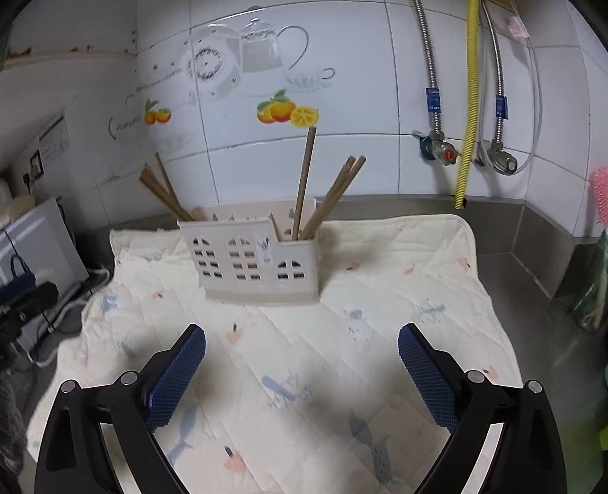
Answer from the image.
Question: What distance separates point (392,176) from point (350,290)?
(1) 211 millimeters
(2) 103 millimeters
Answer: 1

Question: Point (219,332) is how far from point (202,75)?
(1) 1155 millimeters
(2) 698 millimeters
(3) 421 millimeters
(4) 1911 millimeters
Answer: 3

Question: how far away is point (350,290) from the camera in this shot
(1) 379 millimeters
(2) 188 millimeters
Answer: 1

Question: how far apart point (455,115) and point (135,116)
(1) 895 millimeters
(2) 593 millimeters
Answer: 2

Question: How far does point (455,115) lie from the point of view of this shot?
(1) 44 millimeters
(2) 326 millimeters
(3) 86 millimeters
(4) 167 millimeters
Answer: 2

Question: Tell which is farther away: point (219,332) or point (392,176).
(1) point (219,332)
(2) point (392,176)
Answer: 2

